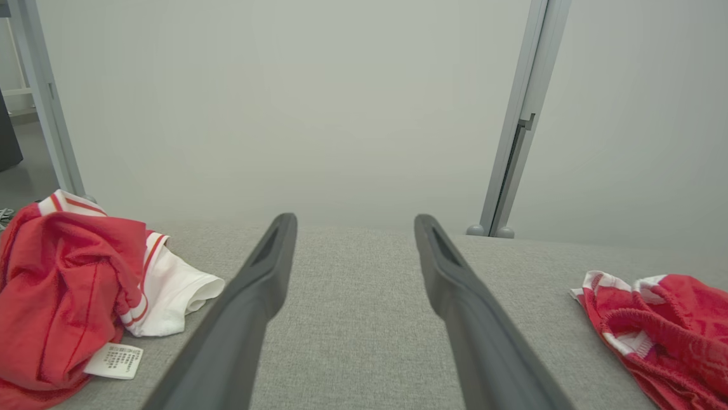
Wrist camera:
1. Depth estimate for the spot at (x=160, y=5), please. Tell me briefly.
Approximately 0.571 m.
2. Could you check which is nearer to the camera, the spot at (x=604, y=294) or the spot at (x=374, y=115)? Answer in a sentence.
The spot at (x=604, y=294) sits closer.
3. From this vantage point, how far off is the spot at (x=384, y=200)? Tell me briefly.
Around 0.712 m.
4. I'm trying to figure out if the spot at (x=659, y=279) or the spot at (x=688, y=225) is closer to the camera. Which? Answer in a sentence.
The nearer one is the spot at (x=659, y=279).
5. The spot at (x=181, y=306) — depth? Tell me briefly.
About 0.250 m from the camera.
6. how far is it the spot at (x=181, y=306) to the spot at (x=688, y=225)
Tell me briefly.
Just about 1.009 m.
